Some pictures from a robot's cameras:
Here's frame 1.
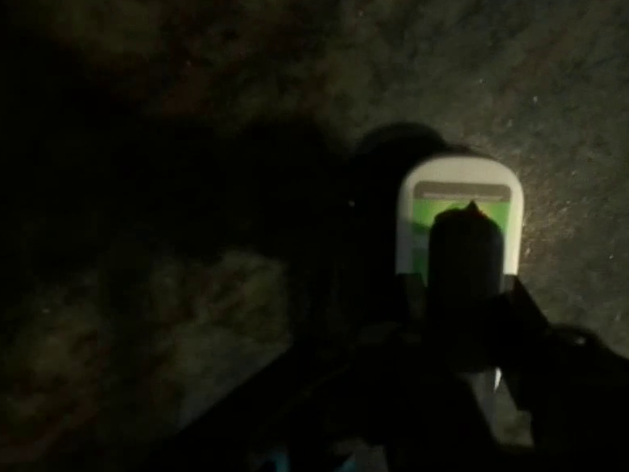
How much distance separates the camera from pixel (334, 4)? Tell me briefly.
About 18.5 cm from the camera.

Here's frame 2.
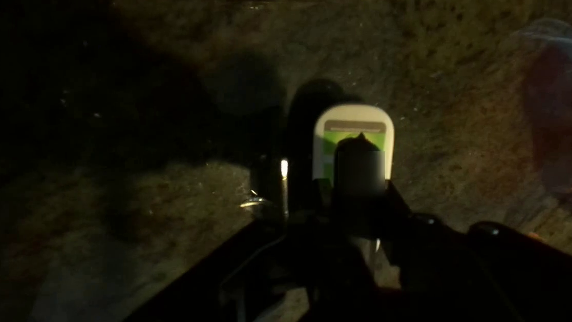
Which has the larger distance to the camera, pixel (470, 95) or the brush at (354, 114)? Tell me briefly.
Pixel (470, 95), I'd say.

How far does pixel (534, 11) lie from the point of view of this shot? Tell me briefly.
Somewhere near 23.9 cm.

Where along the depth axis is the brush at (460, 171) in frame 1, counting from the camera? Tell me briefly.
Around 18.6 cm.

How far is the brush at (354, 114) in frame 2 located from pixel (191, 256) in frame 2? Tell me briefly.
Just about 11.1 cm.

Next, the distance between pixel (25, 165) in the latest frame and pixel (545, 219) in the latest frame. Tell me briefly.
That's roughly 35.2 cm.

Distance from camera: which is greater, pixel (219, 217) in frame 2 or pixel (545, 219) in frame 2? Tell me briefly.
Pixel (545, 219) in frame 2 is the farther one.

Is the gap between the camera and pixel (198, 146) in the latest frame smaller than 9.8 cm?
no

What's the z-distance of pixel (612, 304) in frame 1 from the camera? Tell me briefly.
23.4 cm or so.

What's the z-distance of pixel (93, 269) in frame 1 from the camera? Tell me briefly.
Roughly 19.6 cm.

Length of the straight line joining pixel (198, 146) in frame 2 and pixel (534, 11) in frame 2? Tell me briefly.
It comes to 22.3 cm.

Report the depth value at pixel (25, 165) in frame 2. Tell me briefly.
It's 15.8 cm away.

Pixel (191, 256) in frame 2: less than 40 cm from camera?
yes

